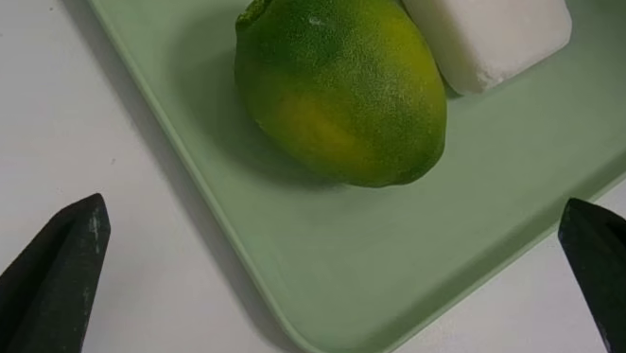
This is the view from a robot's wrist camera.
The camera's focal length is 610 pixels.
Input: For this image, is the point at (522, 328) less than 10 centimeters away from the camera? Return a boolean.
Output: False
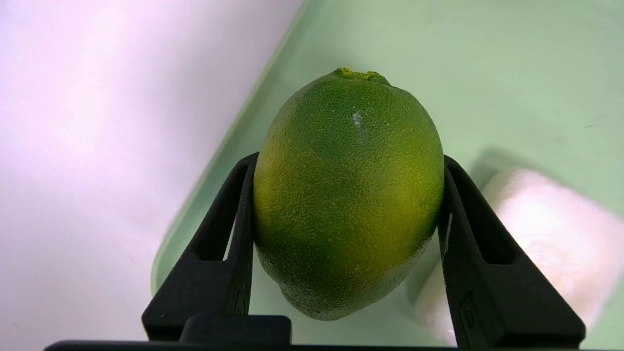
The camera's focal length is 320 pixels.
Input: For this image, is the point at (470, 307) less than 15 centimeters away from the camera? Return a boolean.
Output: True
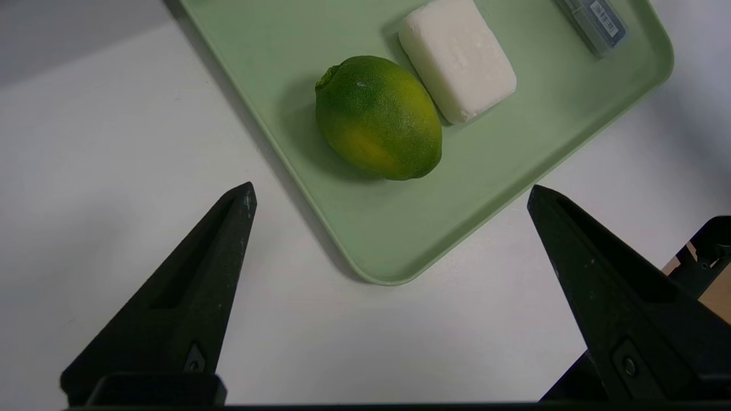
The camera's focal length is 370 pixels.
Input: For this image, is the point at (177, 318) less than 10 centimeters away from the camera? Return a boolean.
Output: True
